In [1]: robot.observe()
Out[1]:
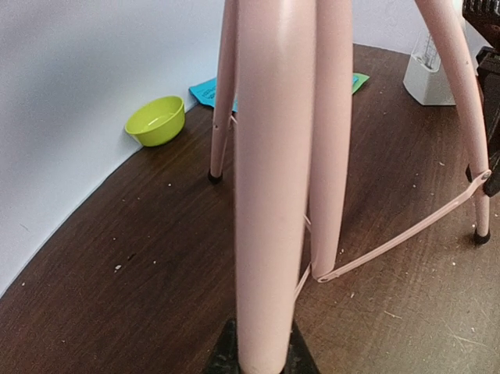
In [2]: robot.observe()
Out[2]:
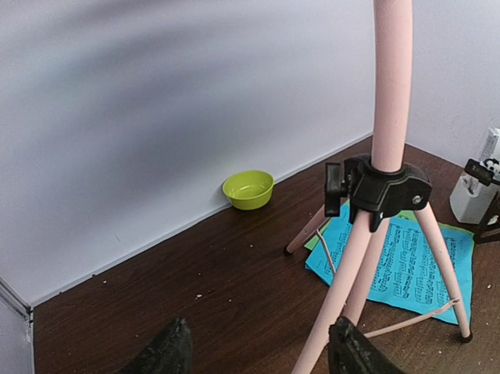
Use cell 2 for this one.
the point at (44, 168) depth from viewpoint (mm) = 369
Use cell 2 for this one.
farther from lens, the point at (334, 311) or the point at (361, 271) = point at (361, 271)
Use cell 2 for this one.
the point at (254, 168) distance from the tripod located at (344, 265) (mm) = 505
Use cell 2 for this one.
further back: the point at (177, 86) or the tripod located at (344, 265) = point at (177, 86)
